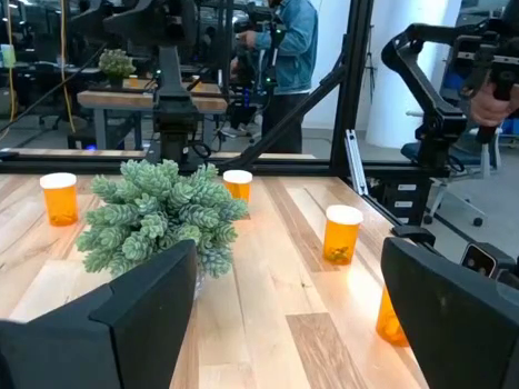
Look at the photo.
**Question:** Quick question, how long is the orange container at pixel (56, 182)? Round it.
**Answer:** Around 8 centimetres.

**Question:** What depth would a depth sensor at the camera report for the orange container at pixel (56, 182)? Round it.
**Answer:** Around 51 centimetres.

